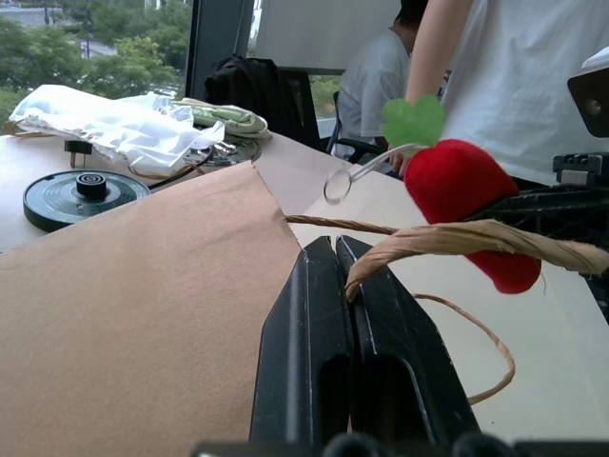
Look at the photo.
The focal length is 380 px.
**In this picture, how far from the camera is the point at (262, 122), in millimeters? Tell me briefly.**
From the viewpoint of this photo, the point at (262, 122) is 708 mm away.

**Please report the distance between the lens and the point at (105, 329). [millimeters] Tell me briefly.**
The distance from the camera to the point at (105, 329) is 109 mm.

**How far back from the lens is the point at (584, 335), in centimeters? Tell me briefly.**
The camera sees the point at (584, 335) at a depth of 40.7 cm.

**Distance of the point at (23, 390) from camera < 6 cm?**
no

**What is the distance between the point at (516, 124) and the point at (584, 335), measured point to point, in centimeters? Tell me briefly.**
Going straight from the point at (516, 124) to the point at (584, 335) covers 50.3 cm.

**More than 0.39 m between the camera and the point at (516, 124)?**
yes

